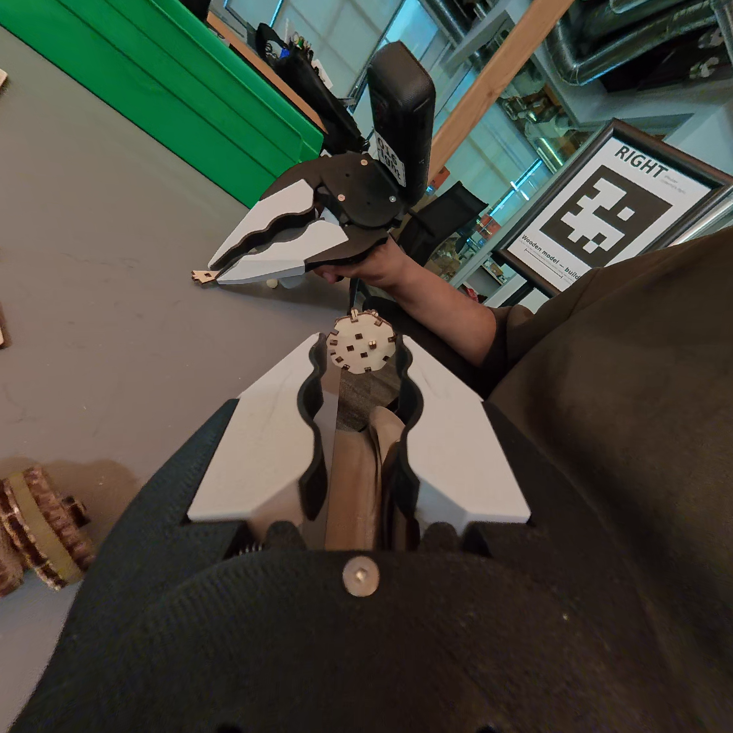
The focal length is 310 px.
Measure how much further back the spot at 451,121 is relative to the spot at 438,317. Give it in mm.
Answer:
~1847 mm
